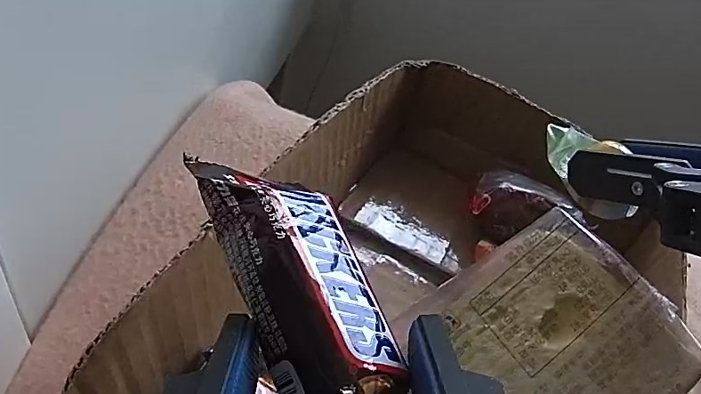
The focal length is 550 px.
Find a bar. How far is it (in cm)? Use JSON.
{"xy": [310, 291], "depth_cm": 11.2}
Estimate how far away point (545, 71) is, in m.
0.703
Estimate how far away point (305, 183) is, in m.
0.226
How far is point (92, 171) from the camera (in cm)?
22.5
